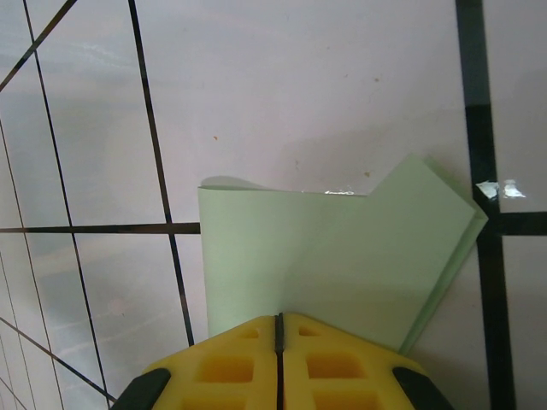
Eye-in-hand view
Q1. Compare the depth of the surface at (204, 259) and the surface at (145, 289). Which is farther?
A1. surface at (145, 289)

Q2. Camera distance of the surface at (359, 114) in centimetres? A rough figure will do. Just the number.
A2. 7

Q3. Estimate how far from the lens the surface at (249, 16) is. Use centimetres. A rough figure will do. Just the number.
A3. 8

Q4. Need the farther of the surface at (278, 187) and the surface at (137, 347) from the camera.
A4. surface at (137, 347)

Q5. For this image, determine the depth of the surface at (296, 307). Use centimetres. A rough figure will do. Just the number.
A5. 9

